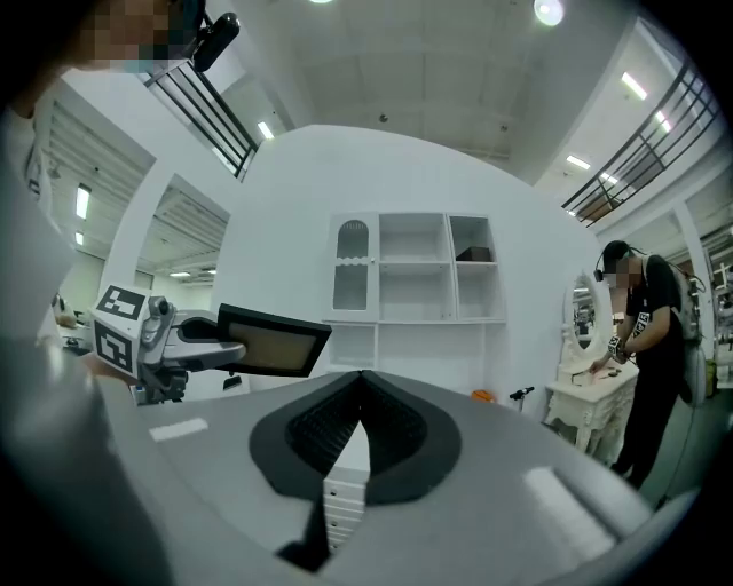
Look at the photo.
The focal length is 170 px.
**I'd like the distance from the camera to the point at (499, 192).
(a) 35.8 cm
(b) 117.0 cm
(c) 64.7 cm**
b

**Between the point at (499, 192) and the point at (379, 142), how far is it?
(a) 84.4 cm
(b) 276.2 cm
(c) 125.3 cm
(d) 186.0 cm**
c

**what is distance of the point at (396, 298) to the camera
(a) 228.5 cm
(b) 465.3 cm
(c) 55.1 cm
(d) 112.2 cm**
d

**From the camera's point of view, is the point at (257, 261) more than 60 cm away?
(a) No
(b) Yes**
b

